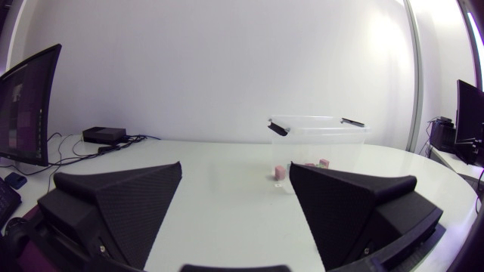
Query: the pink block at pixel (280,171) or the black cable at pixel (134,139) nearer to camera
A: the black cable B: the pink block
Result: B
